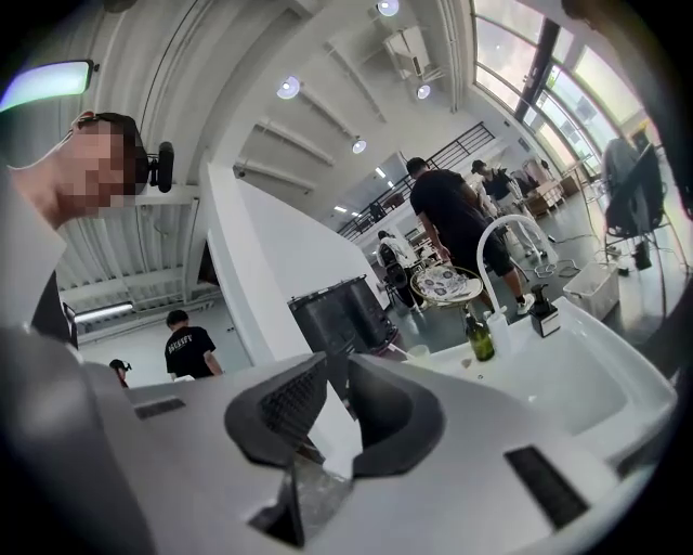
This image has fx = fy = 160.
Q1. Looking at this photo, is the surface at column 430, row 145 or the surface at column 321, row 268 farther from where the picture was taken?
A1. The surface at column 430, row 145 is the farther one.

Q2. So how far away from us is the surface at column 363, row 351 in this picture?
A2. I'd estimate 1.53 metres.

Q3. Is the surface at column 392, row 331 or is the surface at column 283, row 248 the farther one from the camera?
A3. I think the surface at column 283, row 248.

Q4. Please compute the straight-line distance between the surface at column 417, row 142 and the surface at column 321, row 268.
A4. Straight line: 6.26 metres.

Q5. Please tell me the depth of the surface at column 417, row 142 as seen from the camera.
A5. 4.82 metres or so.

Q6. depth from camera for the surface at column 417, row 154
A6. It's about 5.05 metres away.

